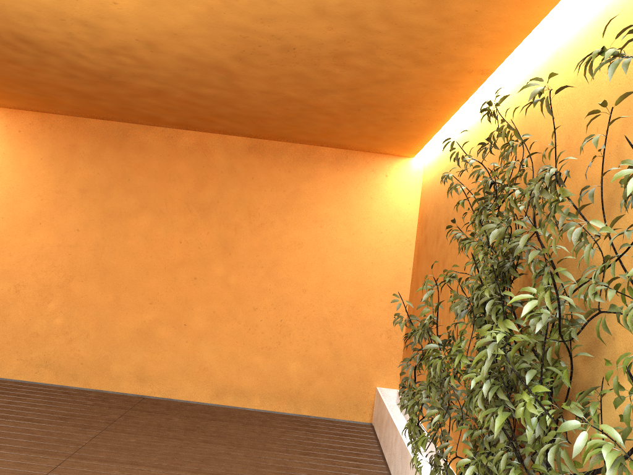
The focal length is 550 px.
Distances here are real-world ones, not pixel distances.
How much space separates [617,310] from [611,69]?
0.70 meters

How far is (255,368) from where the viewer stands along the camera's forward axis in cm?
609

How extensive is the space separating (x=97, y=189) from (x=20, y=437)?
2801 mm

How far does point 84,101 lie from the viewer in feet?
18.0

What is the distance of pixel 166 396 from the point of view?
608 centimetres

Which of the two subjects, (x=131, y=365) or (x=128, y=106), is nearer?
(x=128, y=106)

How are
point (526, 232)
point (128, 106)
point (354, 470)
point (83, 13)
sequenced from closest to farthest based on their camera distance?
1. point (526, 232)
2. point (83, 13)
3. point (354, 470)
4. point (128, 106)

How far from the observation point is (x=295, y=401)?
608 centimetres

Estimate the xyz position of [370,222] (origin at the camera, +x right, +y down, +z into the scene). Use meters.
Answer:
(0.61, -0.17, 6.18)

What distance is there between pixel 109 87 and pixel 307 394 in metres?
3.73

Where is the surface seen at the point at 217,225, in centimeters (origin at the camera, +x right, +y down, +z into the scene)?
(-112, -14, 617)

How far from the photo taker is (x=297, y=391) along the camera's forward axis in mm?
6082

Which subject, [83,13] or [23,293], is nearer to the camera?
[83,13]

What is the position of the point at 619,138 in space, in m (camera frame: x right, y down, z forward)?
(1.16, -0.38, 2.09)

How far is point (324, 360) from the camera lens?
6102mm

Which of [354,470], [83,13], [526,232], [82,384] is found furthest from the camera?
[82,384]

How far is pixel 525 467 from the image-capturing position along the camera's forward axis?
183cm

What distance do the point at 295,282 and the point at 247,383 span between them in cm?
124

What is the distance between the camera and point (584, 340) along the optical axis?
217 cm

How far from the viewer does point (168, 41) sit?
359 cm

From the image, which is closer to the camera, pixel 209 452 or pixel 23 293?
pixel 209 452

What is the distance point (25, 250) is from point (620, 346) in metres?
6.06

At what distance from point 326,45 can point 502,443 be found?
2.45 meters
